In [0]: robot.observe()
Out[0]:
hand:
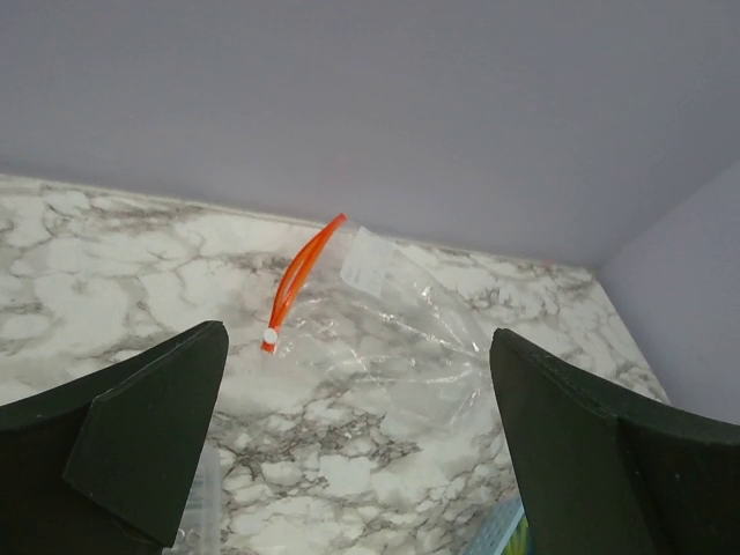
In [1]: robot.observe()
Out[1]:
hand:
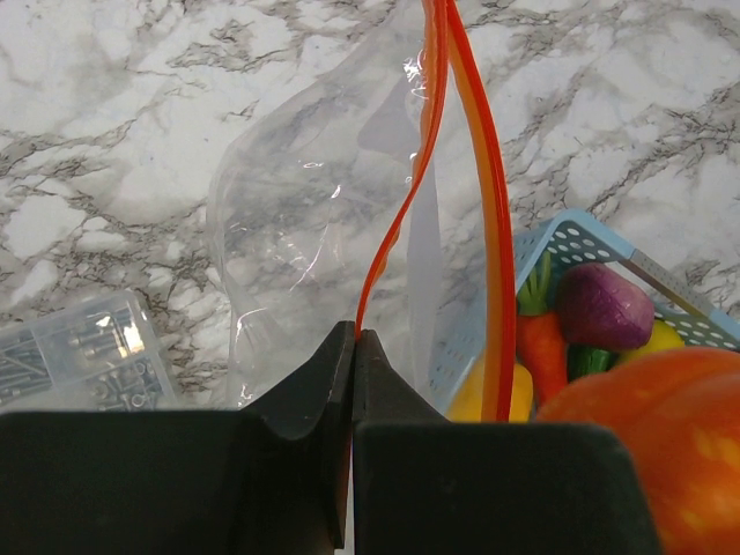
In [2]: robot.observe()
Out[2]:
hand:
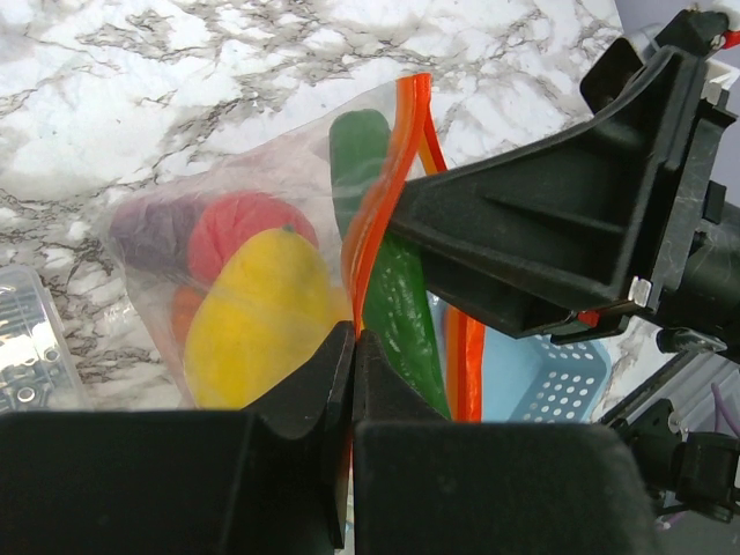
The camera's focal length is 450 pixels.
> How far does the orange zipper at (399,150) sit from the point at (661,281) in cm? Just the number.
9.5
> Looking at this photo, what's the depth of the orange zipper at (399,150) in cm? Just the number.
15.5
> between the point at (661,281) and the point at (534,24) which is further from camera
point at (534,24)
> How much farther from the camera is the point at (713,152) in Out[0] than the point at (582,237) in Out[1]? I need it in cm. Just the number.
41.0
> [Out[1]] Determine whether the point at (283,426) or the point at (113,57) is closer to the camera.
point at (283,426)
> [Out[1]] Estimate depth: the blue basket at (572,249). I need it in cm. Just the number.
35.5
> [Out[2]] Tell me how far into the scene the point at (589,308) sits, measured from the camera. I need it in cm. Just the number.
14.2
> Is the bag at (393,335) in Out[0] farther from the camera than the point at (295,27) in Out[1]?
Yes
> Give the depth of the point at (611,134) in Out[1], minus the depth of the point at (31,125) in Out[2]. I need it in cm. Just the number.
9.3
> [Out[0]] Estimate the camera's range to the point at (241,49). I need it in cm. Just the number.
44.8
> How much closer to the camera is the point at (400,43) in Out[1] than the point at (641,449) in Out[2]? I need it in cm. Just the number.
17.9
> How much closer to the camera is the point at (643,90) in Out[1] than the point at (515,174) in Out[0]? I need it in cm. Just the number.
26.2
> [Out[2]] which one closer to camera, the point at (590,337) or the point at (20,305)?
point at (590,337)
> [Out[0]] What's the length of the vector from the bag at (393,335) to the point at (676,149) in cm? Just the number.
55.1
